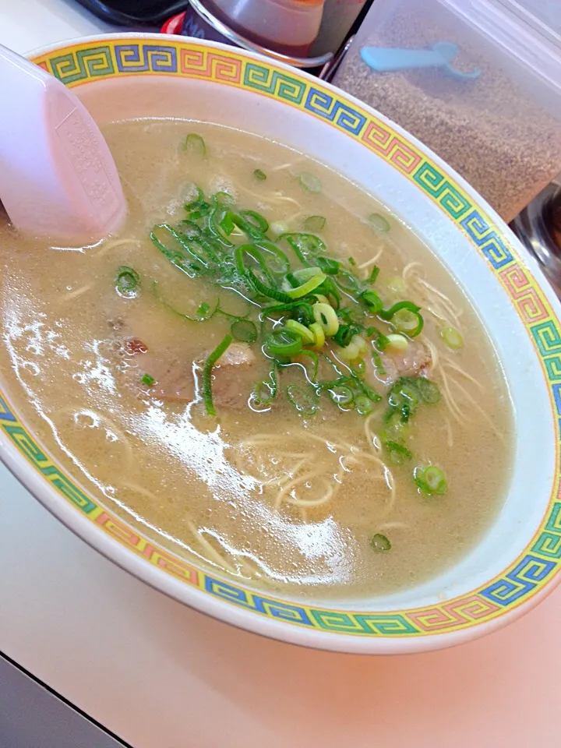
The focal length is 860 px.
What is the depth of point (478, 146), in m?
0.439
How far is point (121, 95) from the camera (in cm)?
40.4
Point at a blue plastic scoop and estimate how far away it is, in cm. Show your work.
Pixel: (415, 58)
Edges: (361, 55), (479, 71)
Apparent size = √((479 − 361)² + (71 − 55)²) = 119 px
Real size ≈ 6.1 cm
Distance from the camera = focal length × real size ÷ apparent size = 860 × 6.1 ÷ 119 = 44.1 cm
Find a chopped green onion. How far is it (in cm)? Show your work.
Pixel: (209, 372)
Edges: (206, 411), (224, 336)
Apparent size = √((224 − 206)² + (411 − 336)²) = 77 px
Real size ≈ 3.1 cm
Distance from the camera = focal length × real size ÷ apparent size = 860 × 3.1 ÷ 77 = 34.6 cm
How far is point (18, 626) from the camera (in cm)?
27.7
